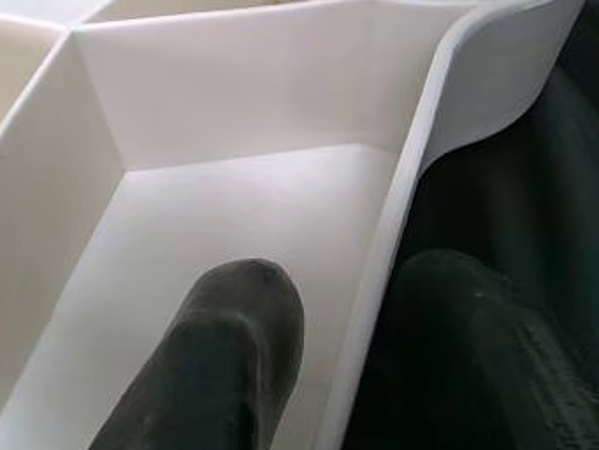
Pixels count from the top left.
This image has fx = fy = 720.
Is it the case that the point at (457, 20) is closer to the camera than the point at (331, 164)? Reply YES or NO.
YES

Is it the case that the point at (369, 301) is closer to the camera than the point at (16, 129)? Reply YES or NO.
YES

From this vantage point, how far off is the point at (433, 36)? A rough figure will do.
Relative to the camera, the point at (433, 36) sits at a depth of 11 cm.

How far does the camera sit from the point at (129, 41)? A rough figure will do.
The distance from the camera to the point at (129, 41) is 12 cm.

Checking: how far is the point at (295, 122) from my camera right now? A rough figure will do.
The distance between the camera and the point at (295, 122) comes out to 13 cm.

